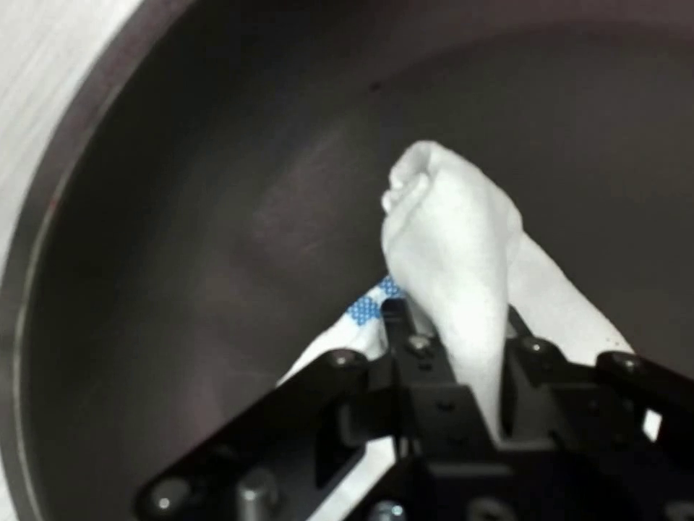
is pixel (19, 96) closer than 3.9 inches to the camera No
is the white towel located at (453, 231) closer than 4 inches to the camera No
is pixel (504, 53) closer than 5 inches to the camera No
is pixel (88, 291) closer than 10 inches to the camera Yes
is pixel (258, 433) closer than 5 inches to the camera Yes
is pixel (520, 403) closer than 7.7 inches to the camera Yes
